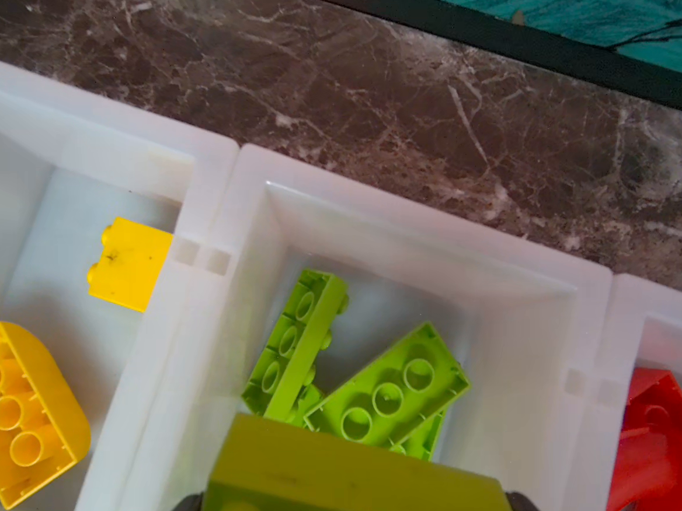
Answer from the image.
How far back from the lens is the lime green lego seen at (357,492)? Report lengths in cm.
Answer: 6.8 cm
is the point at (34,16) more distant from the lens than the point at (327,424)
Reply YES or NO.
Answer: YES
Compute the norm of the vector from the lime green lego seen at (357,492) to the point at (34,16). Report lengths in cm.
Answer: 26.7 cm
